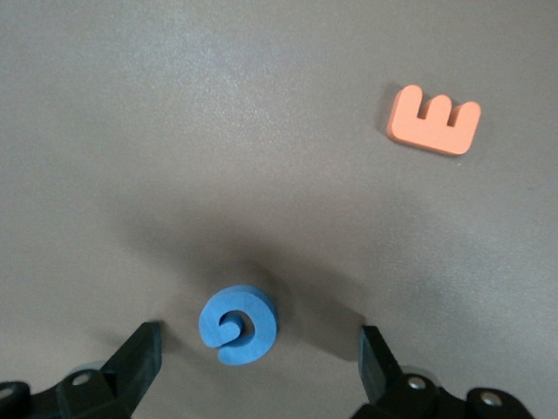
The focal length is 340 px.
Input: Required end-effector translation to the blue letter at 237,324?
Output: Go 0.8 cm to the left, 1.8 cm up and 2.1 cm back.
